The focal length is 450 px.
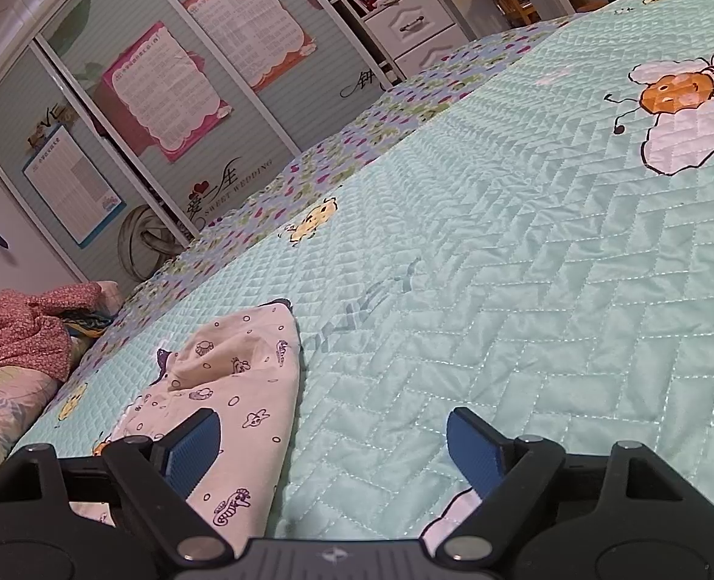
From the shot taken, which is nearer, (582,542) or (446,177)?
(582,542)

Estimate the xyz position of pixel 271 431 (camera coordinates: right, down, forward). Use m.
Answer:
(-0.039, 0.065, 0.198)

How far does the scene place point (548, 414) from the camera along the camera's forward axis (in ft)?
0.399

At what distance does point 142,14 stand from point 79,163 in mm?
848

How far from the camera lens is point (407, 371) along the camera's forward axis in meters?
0.186

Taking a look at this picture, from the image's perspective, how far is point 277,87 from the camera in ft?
6.474

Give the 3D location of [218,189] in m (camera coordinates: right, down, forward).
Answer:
(-0.687, -0.506, 2.150)

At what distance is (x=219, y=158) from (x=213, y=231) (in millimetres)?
1008

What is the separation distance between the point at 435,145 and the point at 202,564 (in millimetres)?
469

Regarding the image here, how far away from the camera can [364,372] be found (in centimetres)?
20.7

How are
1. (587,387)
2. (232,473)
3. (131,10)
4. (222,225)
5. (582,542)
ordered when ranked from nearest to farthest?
(582,542) < (587,387) < (232,473) < (222,225) < (131,10)

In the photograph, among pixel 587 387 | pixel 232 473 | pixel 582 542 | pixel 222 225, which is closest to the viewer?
pixel 582 542

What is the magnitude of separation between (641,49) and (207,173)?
2.096m

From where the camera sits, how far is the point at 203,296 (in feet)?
2.028

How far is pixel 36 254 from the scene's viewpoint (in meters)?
2.058

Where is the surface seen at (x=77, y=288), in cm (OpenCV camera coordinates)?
(-91.7, -1.3, 129.0)

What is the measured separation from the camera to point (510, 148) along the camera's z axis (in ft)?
1.036

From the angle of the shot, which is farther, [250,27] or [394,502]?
[250,27]

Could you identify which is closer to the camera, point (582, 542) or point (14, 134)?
point (582, 542)

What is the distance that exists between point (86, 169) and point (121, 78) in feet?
1.723

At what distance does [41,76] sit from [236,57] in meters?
1.109

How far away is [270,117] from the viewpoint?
2.020 meters

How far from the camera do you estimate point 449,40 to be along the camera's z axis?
184.7 centimetres
